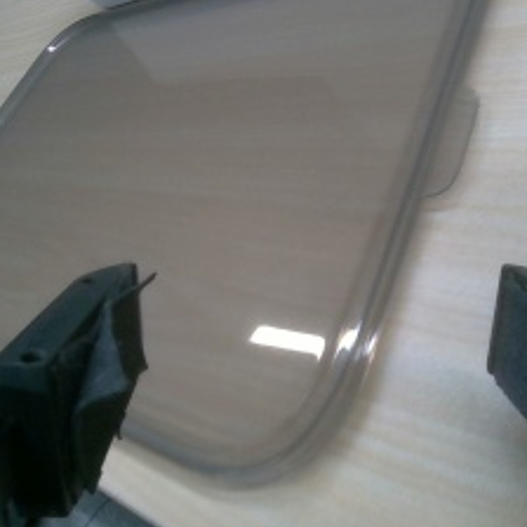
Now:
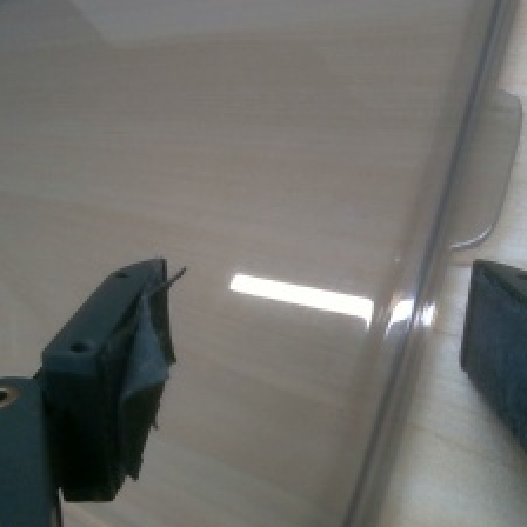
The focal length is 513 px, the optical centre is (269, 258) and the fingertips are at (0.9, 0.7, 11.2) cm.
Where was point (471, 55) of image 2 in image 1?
[443, 64]
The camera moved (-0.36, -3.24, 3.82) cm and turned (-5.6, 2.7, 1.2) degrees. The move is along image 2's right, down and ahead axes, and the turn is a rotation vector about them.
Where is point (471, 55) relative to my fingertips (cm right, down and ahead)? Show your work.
In image 1: (443, 64)
Lens distortion: small
Without the rotation = (443, 64) rotated by (5.6, -2.7, -1.2) degrees = (419, 4)
Parallax in x = 419 - 471 = -52 px
Pixels from centre = 419 - 269 = 150 px
Depth = (focal length * move right - pixels from centre * move ahead) / parallax = (513 * (-0.36) - 150 * 3.82) / (-52) = (-184.68 - 573) / (-52) = -757.68 / (-52) = 14.6 cm
Right of the camera = (x - centre x) * depth / focal length = (471 - 269) * 14.6 / 513 = 5.7 cm
Down from the camera = (y - centre y) * depth / focal length = (55 - 258) * 14.6 / 513 = -5.8 cm
From the fingertips = (right, down, depth) - fingertips = (5.7, -5.8, 14.6) - (0.9, 0.7, 11.2) = (4.8, -6.5, 3.4) cm
If I closed now, would that point be between the fingertips? no
